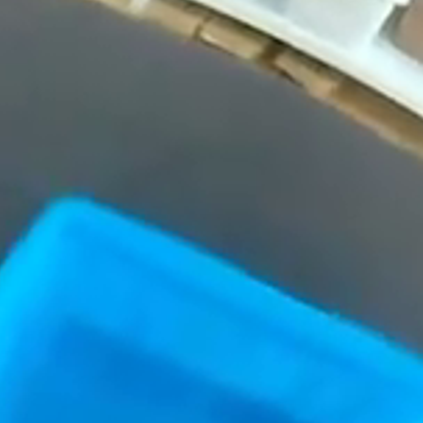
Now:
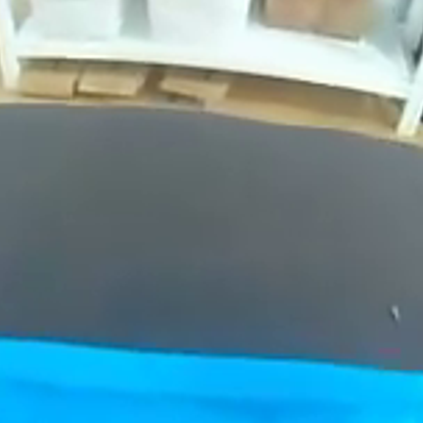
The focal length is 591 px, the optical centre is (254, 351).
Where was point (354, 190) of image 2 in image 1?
out of view
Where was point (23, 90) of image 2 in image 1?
[149, 16]
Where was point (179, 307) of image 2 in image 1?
[268, 264]
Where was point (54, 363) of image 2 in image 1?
[183, 266]
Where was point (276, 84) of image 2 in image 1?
[381, 101]
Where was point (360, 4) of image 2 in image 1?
out of view
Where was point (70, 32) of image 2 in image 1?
out of view
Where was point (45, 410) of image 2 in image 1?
[152, 302]
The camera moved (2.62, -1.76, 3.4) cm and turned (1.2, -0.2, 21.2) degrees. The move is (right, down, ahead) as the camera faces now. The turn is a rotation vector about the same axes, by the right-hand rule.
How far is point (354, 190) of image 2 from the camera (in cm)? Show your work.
In image 1: out of view, so can't triangulate
Estimated depth ≈ 31.2 cm
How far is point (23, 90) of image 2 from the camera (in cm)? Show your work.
In image 1: (149, 16)
Lens distortion: too large to triangulate
Estimated depth ≈ 138.4 cm
